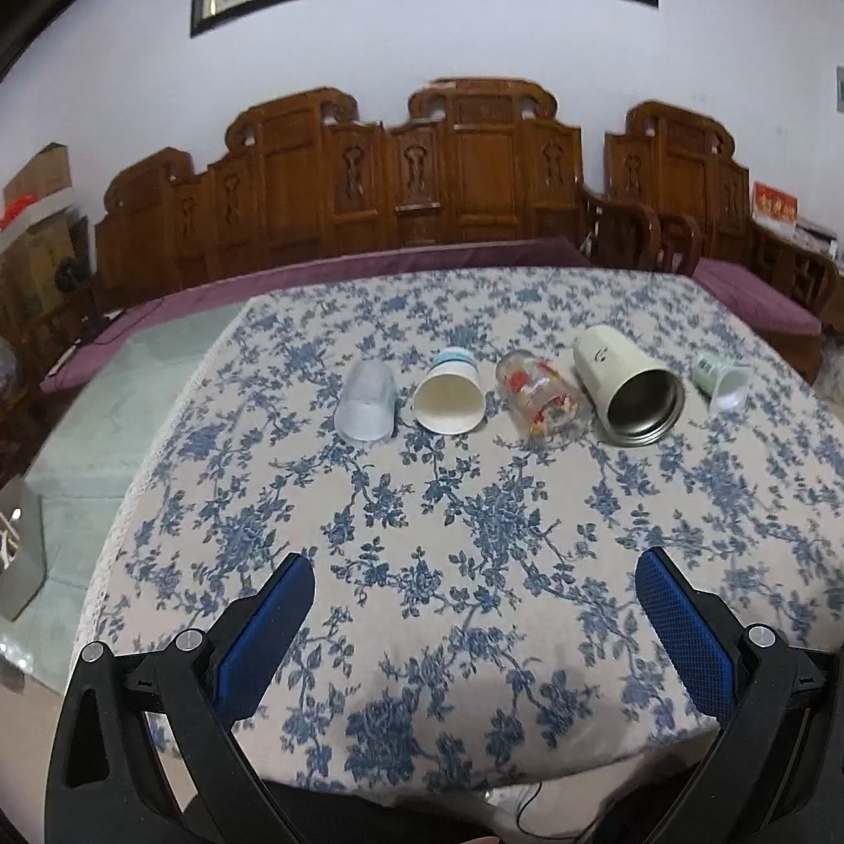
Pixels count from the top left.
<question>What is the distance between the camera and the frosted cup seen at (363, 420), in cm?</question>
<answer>I'd estimate 38.6cm.</answer>
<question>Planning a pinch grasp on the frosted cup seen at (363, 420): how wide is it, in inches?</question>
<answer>Maybe 2.3in.</answer>
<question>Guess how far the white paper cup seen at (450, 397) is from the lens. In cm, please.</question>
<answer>Looks like 38.7cm.</answer>
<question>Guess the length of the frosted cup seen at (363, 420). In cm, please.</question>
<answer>I'd put the frosted cup seen at (363, 420) at 9.1cm.</answer>
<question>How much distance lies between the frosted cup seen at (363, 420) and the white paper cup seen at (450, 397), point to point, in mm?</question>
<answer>Straight line: 89mm.</answer>
